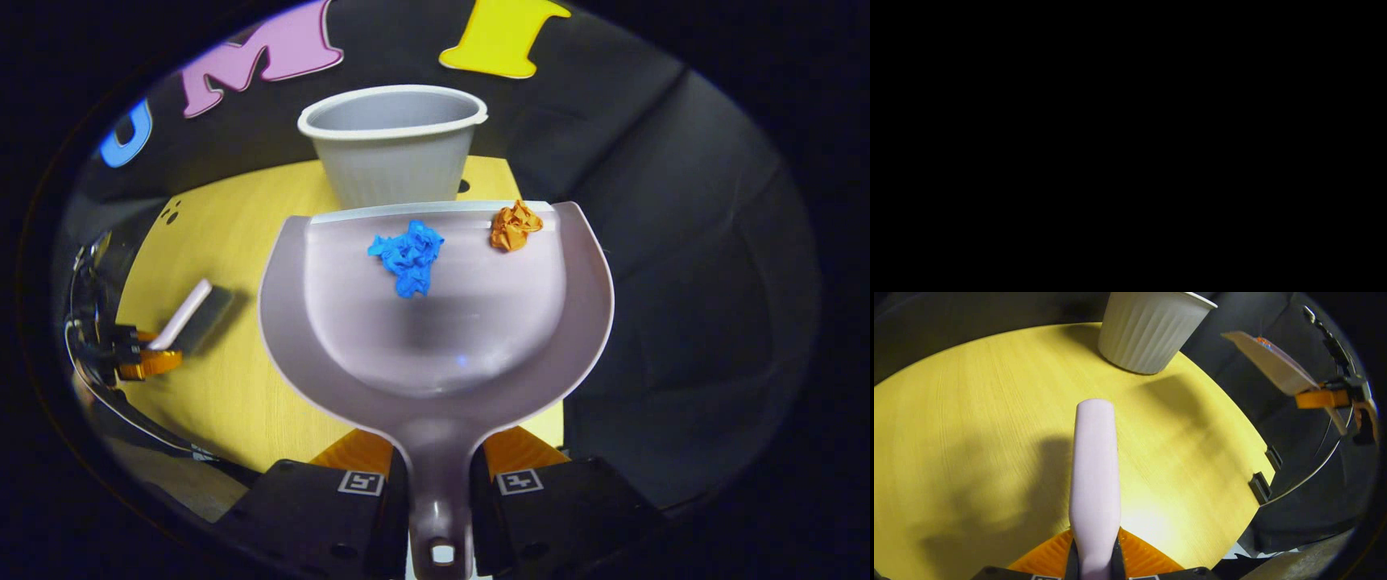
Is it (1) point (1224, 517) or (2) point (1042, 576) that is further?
(1) point (1224, 517)

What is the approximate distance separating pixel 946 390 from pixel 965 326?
209 millimetres

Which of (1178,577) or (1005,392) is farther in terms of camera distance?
(1005,392)

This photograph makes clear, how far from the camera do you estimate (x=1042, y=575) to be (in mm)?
63

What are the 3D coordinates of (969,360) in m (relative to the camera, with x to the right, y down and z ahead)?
(-0.336, -0.200, 0.263)

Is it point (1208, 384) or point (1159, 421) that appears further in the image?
point (1208, 384)

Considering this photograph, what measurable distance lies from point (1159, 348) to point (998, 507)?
0.425m

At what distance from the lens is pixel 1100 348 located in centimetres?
40.8

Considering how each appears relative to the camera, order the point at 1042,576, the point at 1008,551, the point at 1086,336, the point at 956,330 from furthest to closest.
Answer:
the point at 1086,336 > the point at 956,330 > the point at 1008,551 > the point at 1042,576

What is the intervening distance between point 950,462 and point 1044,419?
16.3 centimetres

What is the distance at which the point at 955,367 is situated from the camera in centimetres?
24.0

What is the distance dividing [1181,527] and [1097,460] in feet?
0.747

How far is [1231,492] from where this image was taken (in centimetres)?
35.2

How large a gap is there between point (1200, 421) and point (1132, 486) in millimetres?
256

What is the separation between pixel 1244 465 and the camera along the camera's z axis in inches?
16.51

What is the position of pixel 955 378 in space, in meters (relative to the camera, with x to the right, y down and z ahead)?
(-0.328, -0.140, 0.230)

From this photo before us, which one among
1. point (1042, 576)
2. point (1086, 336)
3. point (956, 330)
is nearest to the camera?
point (1042, 576)

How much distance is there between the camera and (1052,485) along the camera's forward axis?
219 millimetres

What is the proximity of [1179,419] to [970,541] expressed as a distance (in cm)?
44.1

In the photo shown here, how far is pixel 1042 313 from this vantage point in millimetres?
367

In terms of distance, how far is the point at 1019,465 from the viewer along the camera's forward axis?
0.211 meters

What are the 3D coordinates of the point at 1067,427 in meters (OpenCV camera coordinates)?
(-0.096, -0.016, 0.275)

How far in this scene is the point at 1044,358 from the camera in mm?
339
